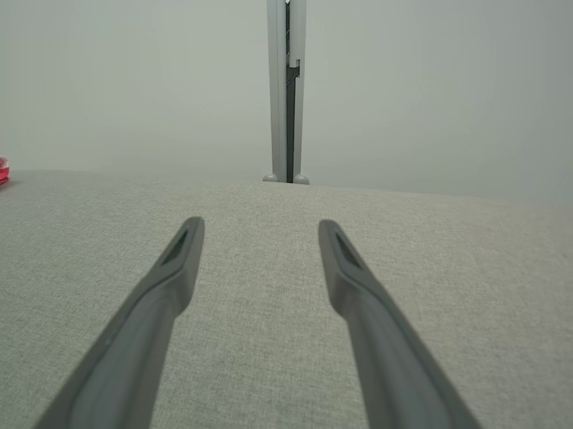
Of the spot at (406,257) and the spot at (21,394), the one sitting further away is the spot at (406,257).
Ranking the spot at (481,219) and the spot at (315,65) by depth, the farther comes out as the spot at (315,65).
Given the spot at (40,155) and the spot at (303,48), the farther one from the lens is the spot at (40,155).
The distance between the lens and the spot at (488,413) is one hundred sixty-one millimetres.
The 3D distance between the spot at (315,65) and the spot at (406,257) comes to four hundred sixty-eight millimetres.
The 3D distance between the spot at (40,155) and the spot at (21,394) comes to nine hundred five millimetres.
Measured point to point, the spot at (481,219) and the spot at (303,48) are four hundred fifty-two millimetres apart.
